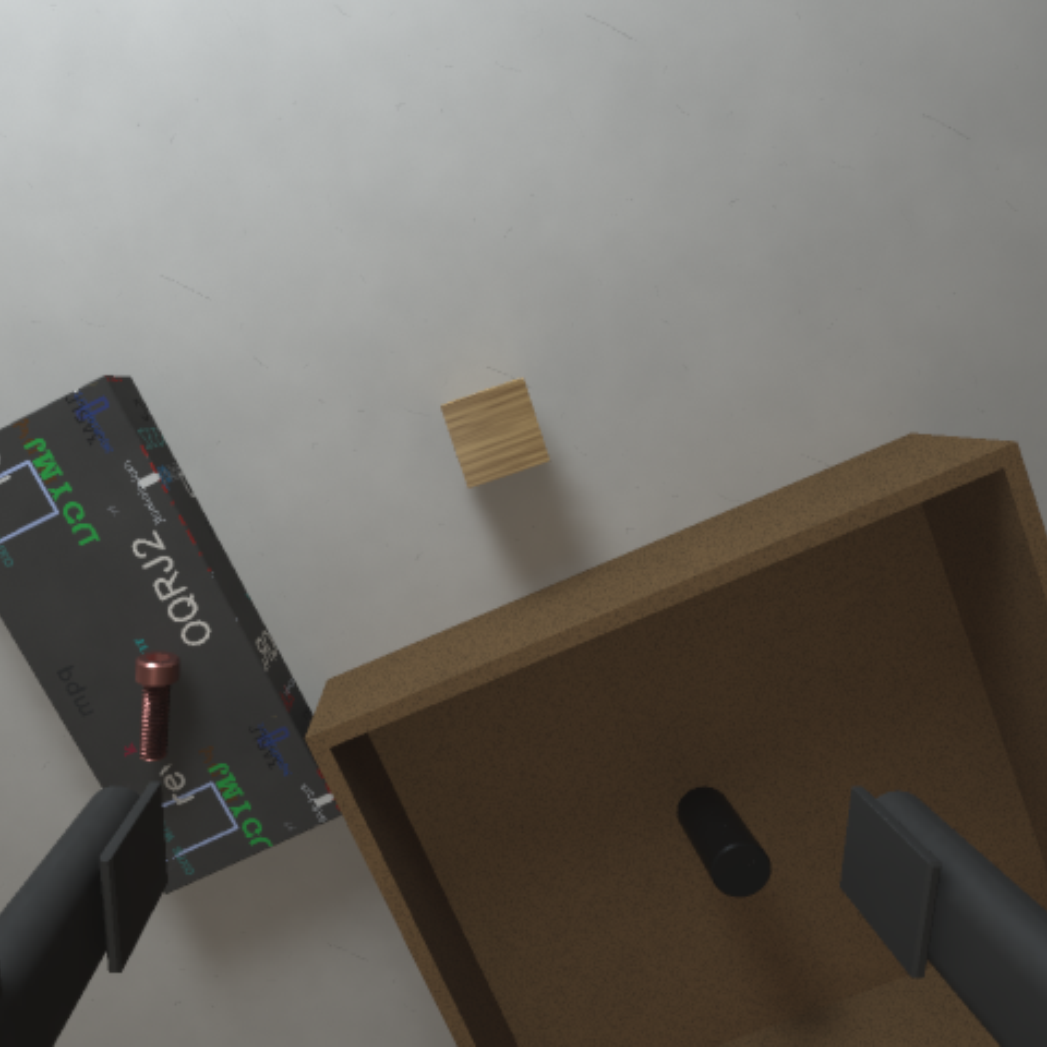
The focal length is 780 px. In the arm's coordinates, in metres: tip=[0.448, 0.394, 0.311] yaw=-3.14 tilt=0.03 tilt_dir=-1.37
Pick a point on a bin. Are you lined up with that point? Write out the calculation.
Bin: pixel (762, 712)
Spot straight below the gripper: (454, 514)
Error right in the picture ≈ 0.152 m
Error up in the picture ≈ -0.096 m
Picture right, in the arm's axes = (cos(yaw), sin(yaw)) = (cos(-3.14), sin(-3.14)) = (-1.000, -0.002)
Picture up, in the arm's axes = (-sin(yaw), cos(yaw)) = (0.002, -1.000)
Move = error right × picture right + error up × picture up = 0.152 × (-1.000, -0.002) + (-0.096) × (0.002, -1.000) = (-0.152, 0.096) m
Target = tip + move = (0.448, 0.394) + (-0.152, 0.096) = (0.296, 0.490) m
Distance to move = √((-0.152)² + 0.096²) = 0.180 m
Lined up (within 0.02 m)? 0.180 ≥ 0.02, so no
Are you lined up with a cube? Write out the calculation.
Cube: pixel (496, 432)
Spot straight below the gripper: (454, 514)
Error right in the picture ≈ 0.016 m
Error up in the picture ≈ 0.041 m
Picture right, in the arm's axes = (cos(yaw), sin(yaw)) = (cos(-3.14), sin(-3.14)) = (-1.000, -0.002)
Picture up, in the arm's axes = (-sin(yaw), cos(yaw)) = (0.002, -1.000)
Move = error right × picture right + error up × picture up = 0.016 × (-1.000, -0.002) + 0.041 × (0.002, -1.000) = (-0.016, -0.041) m
Target = tip + move = (0.448, 0.394) + (-0.016, -0.041) = (0.432, 0.353) m
Distance to move = √((-0.016)² + (-0.041)²) = 0.044 m
Lined up (within 0.02 m)? 0.044 ≥ 0.02, so no
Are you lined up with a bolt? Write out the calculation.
Bolt: pixel (155, 701)
Spot straight below the gripper: (454, 514)
Error right in the picture ≈ -0.131 m
Error up in the picture ≈ -0.077 m
Picture right, in the arm's axes = (cos(yaw), sin(yaw)) = (cos(-3.14), sin(-3.14)) = (-1.000, -0.002)
Picture up, in the arm's axes = (-sin(yaw), cos(yaw)) = (0.002, -1.000)
Move = error right × picture right + error up × picture up = -0.131 × (-1.000, -0.002) + (-0.077) × (0.002, -1.000) = (0.131, 0.077) m
Target = tip + move = (0.448, 0.394) + (0.131, 0.077) = (0.579, 0.471) m
Distance to move = √(0.131² + 0.077²) = 0.152 m
Lined up (within 0.02 m)? 0.152 ≥ 0.02, so no
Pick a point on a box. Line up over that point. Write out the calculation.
Box: pixel (123, 590)
Spot straight below the gripper: (454, 514)
Error right in the picture ≈ -0.148 m
Error up in the picture ≈ -0.031 m
Picture right, in the arm's axes = (cos(yaw), sin(yaw)) = (cos(-3.14), sin(-3.14)) = (-1.000, -0.002)
Picture up, in the arm's axes = (-sin(yaw), cos(yaw)) = (0.002, -1.000)
Move = error right × picture right + error up × picture up = -0.148 × (-1.000, -0.002) + (-0.031) × (0.002, -1.000) = (0.148, 0.031) m
Target = tip + move = (0.448, 0.394) + (0.148, 0.031) = (0.596, 0.425) m
Distance to move = √(0.148² + 0.031²) = 0.151 m
Lined up already (within 0.02 m)? 0.151 ≥ 0.02, so no
